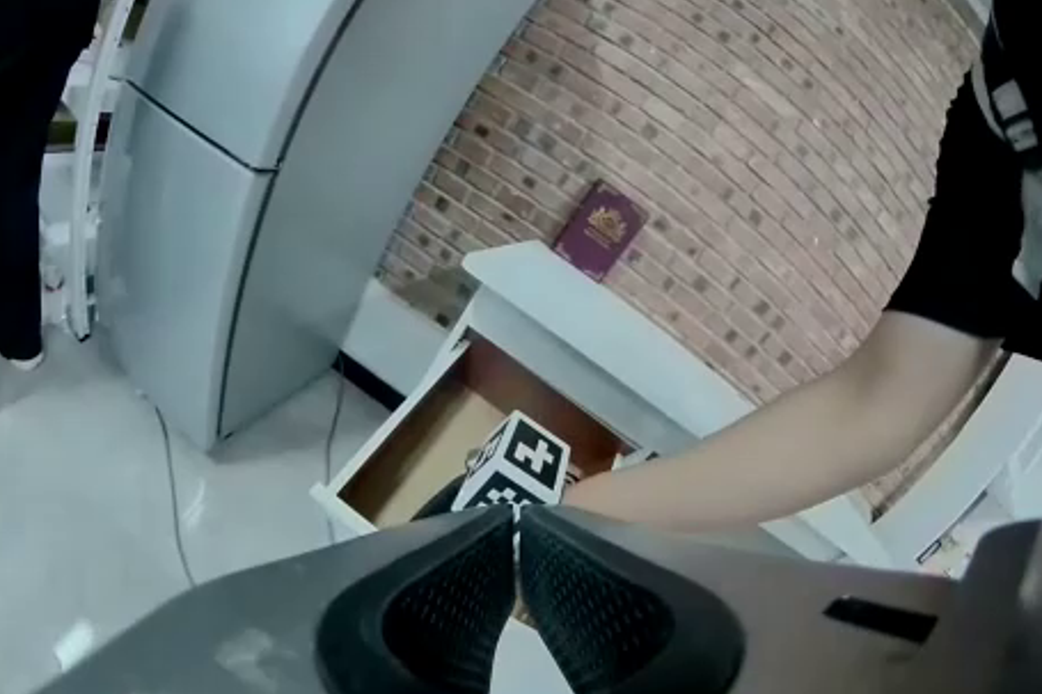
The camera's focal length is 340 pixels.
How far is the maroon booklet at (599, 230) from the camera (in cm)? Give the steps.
Actual size ≈ 16.2 cm
Edges: (573, 213), (627, 249)
Size in the image = sqrt((627 - 573)^2 + (249 - 213)^2) = 65 px
Depth = focal length * actual size / size in the image = 340 * 16.2 / 65 = 84.7 cm
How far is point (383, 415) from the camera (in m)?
1.078
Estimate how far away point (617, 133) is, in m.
0.788
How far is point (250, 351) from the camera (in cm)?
60.8
